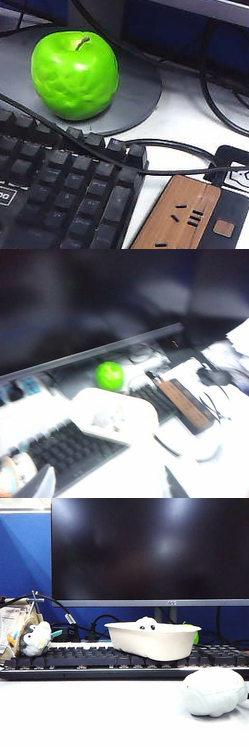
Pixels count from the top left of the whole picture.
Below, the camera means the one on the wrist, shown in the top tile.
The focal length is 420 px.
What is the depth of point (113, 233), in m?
0.298
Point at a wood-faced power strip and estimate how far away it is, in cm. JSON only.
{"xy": [160, 233], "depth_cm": 31.2}
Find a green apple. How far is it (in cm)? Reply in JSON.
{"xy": [75, 73], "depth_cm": 36.2}
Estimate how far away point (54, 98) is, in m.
0.376
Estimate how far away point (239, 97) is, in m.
0.504
